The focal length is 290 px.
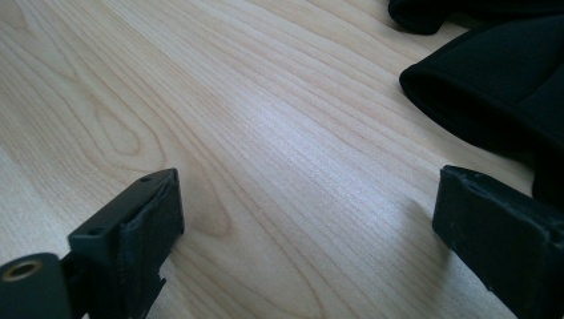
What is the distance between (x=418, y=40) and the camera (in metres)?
0.142

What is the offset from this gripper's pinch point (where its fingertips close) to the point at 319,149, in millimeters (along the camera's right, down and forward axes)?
(6, -10, 0)

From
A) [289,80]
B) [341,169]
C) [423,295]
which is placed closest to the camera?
[423,295]

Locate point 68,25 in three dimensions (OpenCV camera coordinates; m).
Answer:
(-0.111, -0.069, 0.149)

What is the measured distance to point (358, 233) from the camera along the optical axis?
97 millimetres

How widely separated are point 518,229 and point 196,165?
96 millimetres

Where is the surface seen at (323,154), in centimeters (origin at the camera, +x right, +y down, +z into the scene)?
(1.6, -0.2, 11.2)

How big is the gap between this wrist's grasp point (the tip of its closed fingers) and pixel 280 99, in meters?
0.036

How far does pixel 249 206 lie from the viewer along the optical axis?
10.2 centimetres

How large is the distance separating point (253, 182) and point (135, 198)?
4.8 cm

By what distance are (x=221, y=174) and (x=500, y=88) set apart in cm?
10.6

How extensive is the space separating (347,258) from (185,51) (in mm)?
118

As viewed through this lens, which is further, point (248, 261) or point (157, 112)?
point (157, 112)

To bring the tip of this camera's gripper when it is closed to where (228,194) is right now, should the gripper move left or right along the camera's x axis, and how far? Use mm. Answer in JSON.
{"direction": "left", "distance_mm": 28}

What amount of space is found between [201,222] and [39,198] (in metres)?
0.060

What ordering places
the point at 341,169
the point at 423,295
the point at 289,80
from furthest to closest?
1. the point at 289,80
2. the point at 341,169
3. the point at 423,295

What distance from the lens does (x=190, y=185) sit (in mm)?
106

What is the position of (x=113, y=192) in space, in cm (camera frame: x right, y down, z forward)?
(-6.1, 1.2, 10.4)

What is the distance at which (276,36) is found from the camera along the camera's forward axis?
14.4 centimetres

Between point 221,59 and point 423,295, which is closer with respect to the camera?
point 423,295

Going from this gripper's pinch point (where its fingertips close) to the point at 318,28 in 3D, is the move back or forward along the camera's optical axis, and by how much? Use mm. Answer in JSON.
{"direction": "forward", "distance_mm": 34}

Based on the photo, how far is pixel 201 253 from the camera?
9.4 centimetres

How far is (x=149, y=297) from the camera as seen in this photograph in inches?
2.49

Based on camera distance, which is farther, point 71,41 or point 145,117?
point 71,41

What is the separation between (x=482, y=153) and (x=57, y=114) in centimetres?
17.3

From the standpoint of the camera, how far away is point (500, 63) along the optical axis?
0.110 metres

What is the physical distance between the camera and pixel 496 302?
0.285ft
